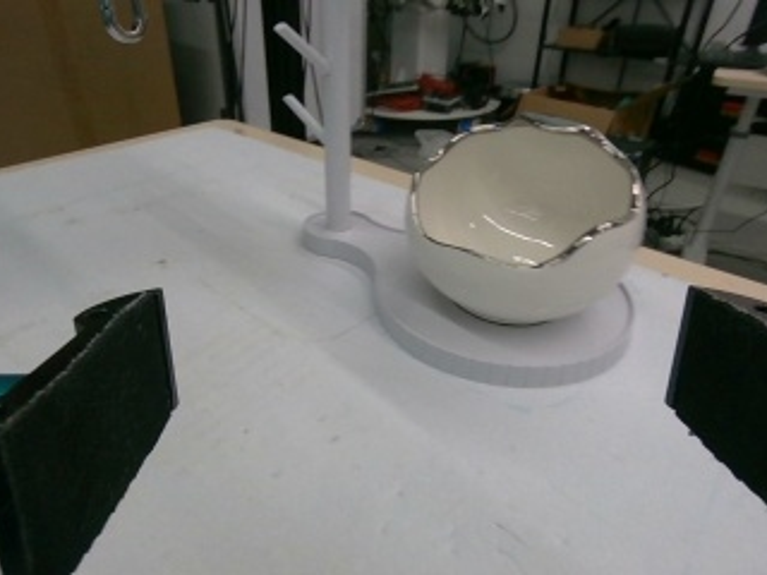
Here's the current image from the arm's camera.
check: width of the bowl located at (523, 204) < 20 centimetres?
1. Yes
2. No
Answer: 1
